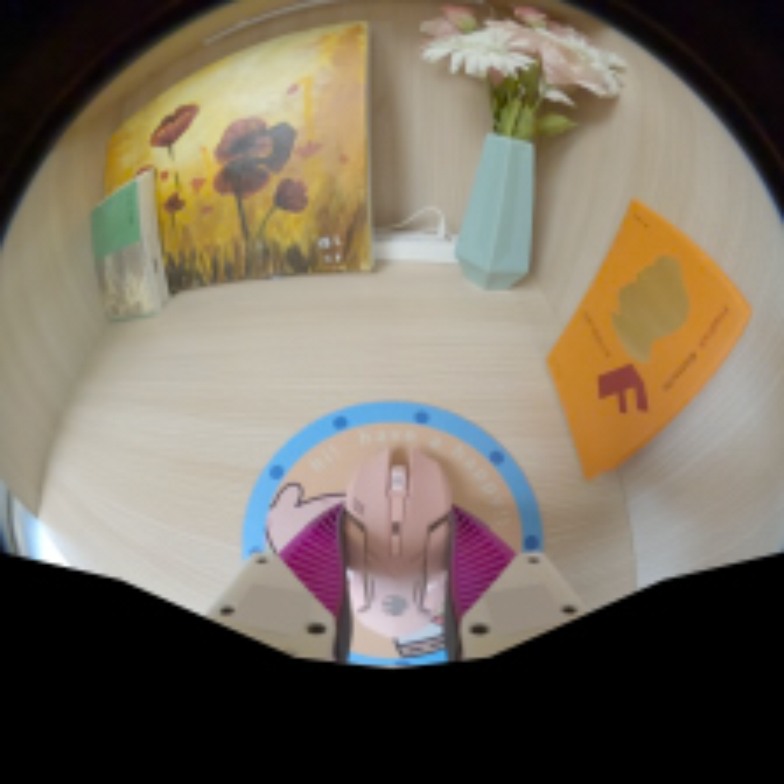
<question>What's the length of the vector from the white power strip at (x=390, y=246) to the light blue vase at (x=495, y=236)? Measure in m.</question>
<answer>0.156</answer>
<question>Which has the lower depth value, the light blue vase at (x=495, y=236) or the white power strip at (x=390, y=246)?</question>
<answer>light blue vase</answer>
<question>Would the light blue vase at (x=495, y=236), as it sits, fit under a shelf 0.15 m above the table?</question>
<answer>No</answer>
